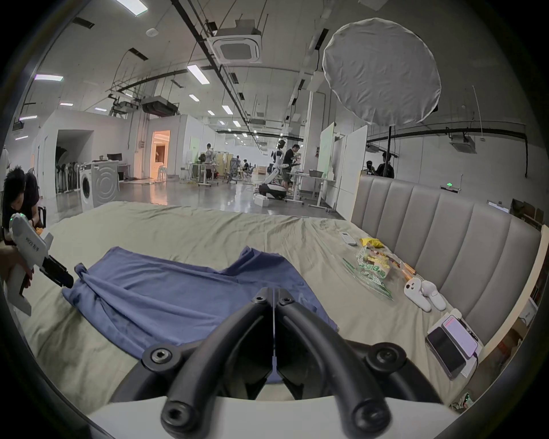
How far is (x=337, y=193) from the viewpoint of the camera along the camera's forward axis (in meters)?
3.461

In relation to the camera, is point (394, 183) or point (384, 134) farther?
point (384, 134)

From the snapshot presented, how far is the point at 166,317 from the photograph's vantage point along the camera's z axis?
24.3 centimetres

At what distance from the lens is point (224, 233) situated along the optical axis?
68.9cm

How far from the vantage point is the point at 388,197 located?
2.316 ft

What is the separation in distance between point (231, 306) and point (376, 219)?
843 millimetres

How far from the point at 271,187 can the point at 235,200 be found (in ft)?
3.141

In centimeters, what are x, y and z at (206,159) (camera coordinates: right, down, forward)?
(-258.6, -229.0, 558.0)

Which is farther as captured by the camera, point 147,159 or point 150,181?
point 147,159

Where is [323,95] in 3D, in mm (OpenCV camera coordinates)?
(1856, -4742, 4862)

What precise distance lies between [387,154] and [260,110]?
737.8 cm

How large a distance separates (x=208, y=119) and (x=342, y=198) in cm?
705.0

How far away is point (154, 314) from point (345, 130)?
23.867ft

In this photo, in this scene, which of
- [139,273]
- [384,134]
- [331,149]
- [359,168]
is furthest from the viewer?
[384,134]

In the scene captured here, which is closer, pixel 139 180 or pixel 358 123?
pixel 139 180

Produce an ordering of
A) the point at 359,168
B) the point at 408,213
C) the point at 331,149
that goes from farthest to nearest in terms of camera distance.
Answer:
the point at 331,149 > the point at 359,168 > the point at 408,213

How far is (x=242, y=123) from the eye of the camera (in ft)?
22.040

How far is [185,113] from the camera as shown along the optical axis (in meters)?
5.671

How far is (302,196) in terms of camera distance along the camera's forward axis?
4.935 metres

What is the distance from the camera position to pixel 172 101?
4.891 m

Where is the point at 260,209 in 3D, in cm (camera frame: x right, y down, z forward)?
(-26.8, -20.1, 312.5)

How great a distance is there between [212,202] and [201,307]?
10.777 ft

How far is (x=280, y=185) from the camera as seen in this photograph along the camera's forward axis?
4141 mm
